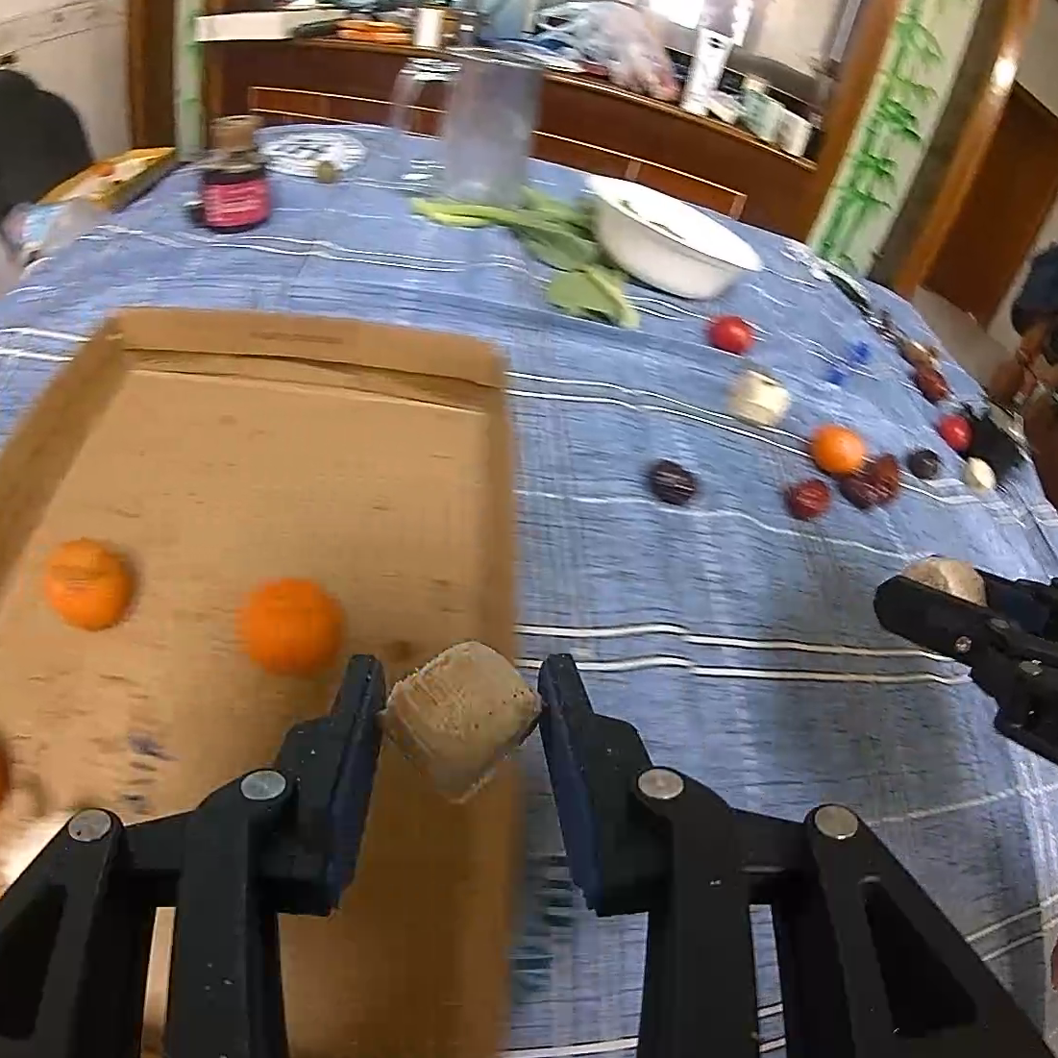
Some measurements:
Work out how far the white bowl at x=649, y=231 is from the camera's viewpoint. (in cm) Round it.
37 centimetres

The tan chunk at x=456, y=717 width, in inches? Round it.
1 inch

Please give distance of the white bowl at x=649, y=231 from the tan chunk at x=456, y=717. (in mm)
385 millimetres

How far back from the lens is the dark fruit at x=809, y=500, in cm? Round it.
28 centimetres

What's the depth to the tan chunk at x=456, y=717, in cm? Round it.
10 centimetres

